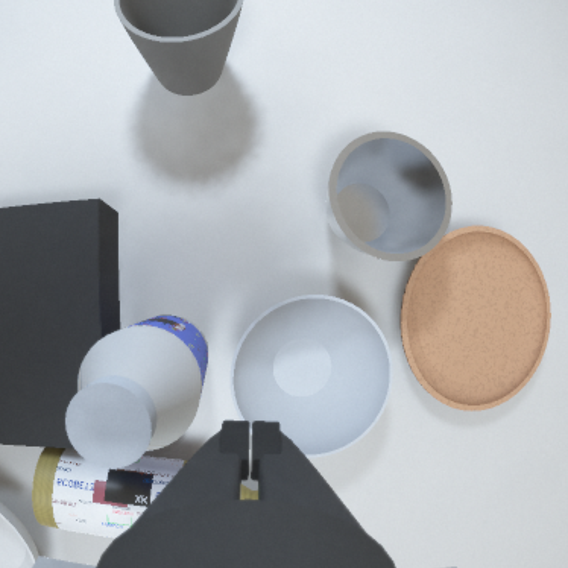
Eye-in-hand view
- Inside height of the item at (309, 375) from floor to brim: 1.7 inches
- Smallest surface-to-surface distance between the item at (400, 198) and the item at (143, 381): 4.1 inches
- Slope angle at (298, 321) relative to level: 51 deg
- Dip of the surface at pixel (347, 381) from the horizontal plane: 49 deg
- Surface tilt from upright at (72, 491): 66 deg
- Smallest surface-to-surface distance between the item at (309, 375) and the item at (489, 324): 1.1 inches
